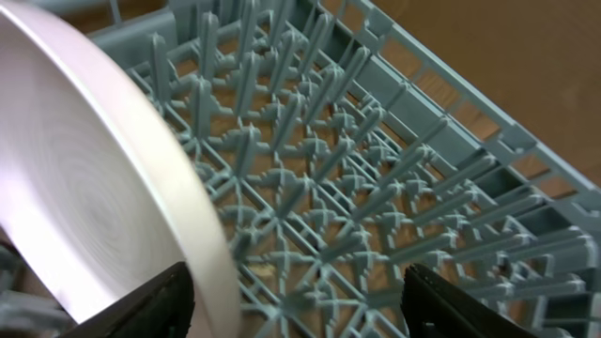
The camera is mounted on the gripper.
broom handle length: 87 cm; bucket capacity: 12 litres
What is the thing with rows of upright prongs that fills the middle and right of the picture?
It is a grey-green dish rack with a lattice base.

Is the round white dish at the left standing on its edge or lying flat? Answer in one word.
Standing

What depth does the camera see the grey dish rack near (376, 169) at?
about 0.333 metres

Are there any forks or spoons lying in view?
No, none are visible.

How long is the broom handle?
87 cm

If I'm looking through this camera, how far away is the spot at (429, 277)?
about 0.081 metres

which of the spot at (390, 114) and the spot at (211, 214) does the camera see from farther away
the spot at (390, 114)

